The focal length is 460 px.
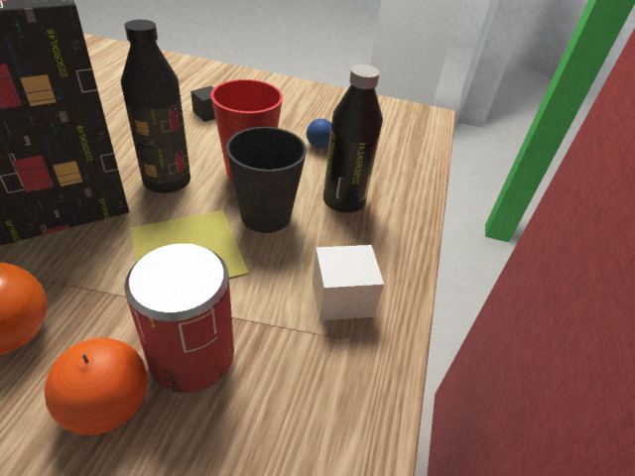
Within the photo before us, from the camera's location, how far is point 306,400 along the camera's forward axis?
0.391 meters

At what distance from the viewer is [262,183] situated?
0.471 metres

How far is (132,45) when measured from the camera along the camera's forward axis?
462 millimetres

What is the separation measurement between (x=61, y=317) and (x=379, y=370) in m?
0.300

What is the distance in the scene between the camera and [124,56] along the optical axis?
0.840 m

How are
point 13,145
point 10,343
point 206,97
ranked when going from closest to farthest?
1. point 10,343
2. point 13,145
3. point 206,97

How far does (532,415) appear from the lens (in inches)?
26.33

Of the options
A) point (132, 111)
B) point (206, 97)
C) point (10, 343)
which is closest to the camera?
point (10, 343)

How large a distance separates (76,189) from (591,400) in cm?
61.5

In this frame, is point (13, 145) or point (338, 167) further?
point (338, 167)

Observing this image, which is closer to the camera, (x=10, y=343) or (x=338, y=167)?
(x=10, y=343)

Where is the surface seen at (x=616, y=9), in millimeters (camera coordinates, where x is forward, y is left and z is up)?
(1312, -857, 655)

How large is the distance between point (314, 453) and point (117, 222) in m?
0.336

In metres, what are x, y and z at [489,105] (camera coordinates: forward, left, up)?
(2.559, -0.962, 0.740)

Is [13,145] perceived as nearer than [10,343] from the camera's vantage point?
No

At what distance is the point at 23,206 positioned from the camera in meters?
0.468

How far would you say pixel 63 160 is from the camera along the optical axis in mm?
458

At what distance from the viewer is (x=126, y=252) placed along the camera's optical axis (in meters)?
0.493

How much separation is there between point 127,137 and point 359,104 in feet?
1.167

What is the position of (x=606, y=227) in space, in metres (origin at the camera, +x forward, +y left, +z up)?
(0.590, -0.372, 0.013)

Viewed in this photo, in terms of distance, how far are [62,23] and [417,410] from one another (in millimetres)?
444

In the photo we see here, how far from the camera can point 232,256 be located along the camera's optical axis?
49.8cm

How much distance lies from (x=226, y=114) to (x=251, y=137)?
3.9cm
